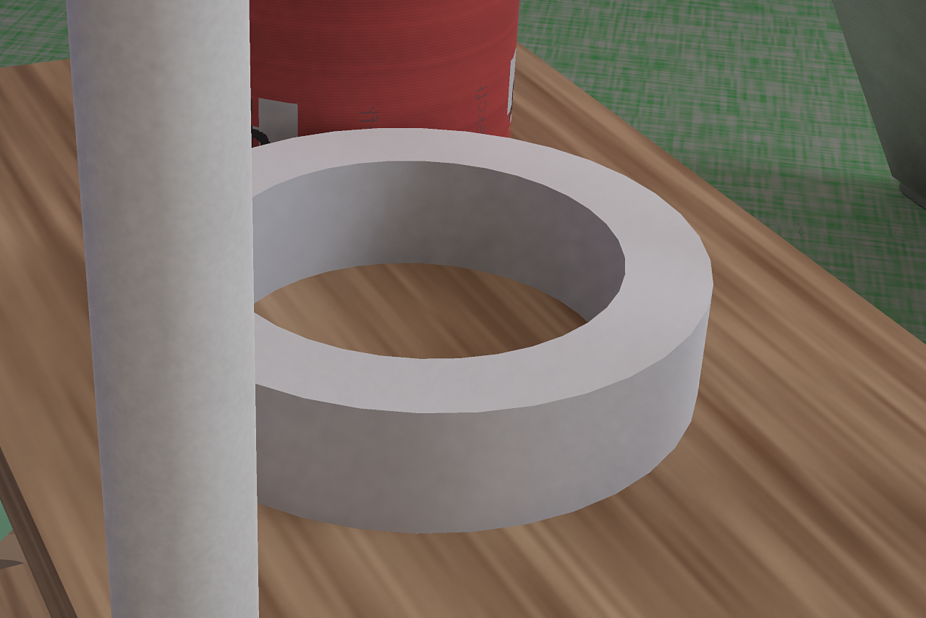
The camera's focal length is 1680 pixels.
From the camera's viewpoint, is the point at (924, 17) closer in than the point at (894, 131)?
Yes.
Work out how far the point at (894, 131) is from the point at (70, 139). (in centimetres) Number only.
47.4
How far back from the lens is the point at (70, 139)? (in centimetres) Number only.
40.1
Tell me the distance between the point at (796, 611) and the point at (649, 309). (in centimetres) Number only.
6.1
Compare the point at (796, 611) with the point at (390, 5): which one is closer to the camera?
point at (796, 611)
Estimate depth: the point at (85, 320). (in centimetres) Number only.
33.0
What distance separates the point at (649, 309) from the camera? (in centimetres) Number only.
29.7
